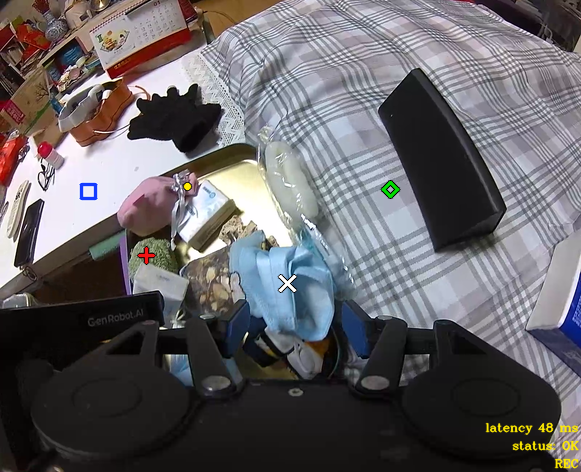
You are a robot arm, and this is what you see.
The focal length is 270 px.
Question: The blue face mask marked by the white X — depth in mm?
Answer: 188

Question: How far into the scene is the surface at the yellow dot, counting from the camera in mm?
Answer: 301

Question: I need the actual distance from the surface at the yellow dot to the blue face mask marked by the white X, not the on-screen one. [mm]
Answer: 192

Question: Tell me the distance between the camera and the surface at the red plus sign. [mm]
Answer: 263

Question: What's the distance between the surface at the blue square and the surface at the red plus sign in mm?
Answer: 293

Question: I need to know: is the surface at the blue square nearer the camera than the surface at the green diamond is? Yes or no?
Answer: no

